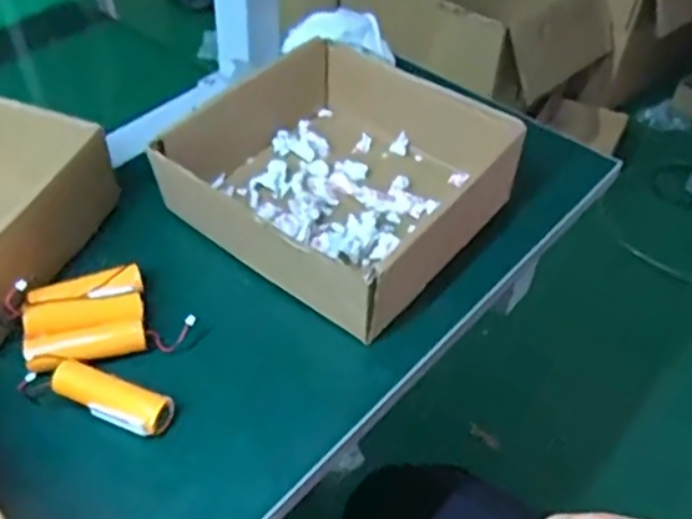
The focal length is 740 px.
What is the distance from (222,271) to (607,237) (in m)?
1.252

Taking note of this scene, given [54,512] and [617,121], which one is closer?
[54,512]

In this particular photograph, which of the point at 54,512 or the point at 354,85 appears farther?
the point at 354,85

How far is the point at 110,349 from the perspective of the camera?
1.484 feet

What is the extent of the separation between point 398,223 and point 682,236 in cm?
130.0

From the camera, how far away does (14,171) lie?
58.4 centimetres

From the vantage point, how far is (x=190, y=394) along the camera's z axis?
45.7 cm

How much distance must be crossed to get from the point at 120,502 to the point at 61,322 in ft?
0.387

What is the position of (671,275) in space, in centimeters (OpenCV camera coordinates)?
(69.6, 3.3, 159.6)

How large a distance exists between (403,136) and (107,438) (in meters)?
0.326

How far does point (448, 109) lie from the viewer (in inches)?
21.97

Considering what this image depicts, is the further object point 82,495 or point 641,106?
point 641,106

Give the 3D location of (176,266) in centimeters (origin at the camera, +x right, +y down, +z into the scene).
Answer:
(-11.8, 0.5, 50.9)

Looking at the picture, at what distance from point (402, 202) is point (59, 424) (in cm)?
28.7

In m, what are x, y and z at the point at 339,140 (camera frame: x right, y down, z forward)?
(-0.006, -0.105, 0.651)

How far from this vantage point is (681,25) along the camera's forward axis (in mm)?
2053

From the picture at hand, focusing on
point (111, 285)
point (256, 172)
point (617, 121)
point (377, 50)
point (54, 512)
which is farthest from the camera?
point (617, 121)

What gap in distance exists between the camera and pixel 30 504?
40.4cm

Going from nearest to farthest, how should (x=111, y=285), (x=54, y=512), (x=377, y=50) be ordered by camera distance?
(x=54, y=512) < (x=111, y=285) < (x=377, y=50)

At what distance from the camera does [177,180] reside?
0.493m

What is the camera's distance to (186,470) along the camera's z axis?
1.421 ft

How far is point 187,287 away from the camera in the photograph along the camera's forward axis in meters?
0.496

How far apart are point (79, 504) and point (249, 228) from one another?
18.9 cm
